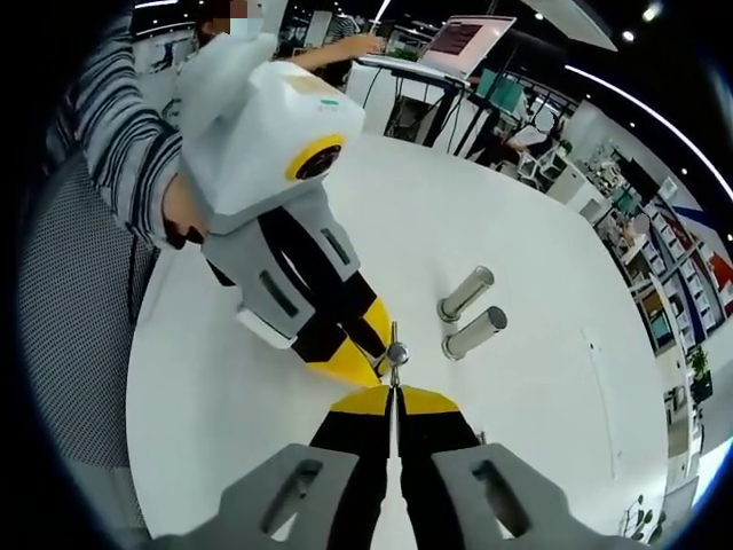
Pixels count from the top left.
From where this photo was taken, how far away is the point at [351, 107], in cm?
7
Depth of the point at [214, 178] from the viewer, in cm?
6
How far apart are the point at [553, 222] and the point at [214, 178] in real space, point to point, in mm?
665
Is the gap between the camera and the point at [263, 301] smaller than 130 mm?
yes
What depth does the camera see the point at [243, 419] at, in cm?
13
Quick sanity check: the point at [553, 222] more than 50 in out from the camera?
no
